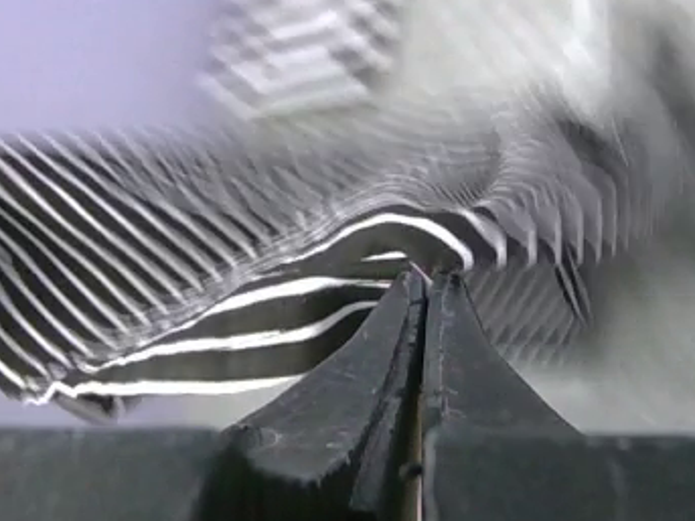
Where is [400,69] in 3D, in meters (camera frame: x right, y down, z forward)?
(0.052, -0.188, 0.777)

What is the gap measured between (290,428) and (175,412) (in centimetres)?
85.5

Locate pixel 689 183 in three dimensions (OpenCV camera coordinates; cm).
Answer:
(23.8, -5.3, 52.7)

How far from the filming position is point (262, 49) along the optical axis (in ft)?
3.034

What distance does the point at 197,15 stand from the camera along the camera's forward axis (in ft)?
3.187

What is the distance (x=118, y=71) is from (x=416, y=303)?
84.6 centimetres

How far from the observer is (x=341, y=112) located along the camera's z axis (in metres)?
0.826

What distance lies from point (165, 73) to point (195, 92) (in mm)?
42

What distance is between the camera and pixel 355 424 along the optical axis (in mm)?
82

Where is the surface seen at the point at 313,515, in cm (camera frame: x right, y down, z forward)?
(-0.2, 1.5, 4.8)

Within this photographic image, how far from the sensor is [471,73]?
2.312 feet

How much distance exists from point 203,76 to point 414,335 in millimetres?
911

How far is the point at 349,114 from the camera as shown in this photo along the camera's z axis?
81.7cm

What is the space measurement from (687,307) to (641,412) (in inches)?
3.03

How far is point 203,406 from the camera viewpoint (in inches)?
34.21

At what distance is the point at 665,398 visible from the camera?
1.670ft

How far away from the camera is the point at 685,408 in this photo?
1.631 feet

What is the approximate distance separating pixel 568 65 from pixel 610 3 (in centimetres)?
6.1
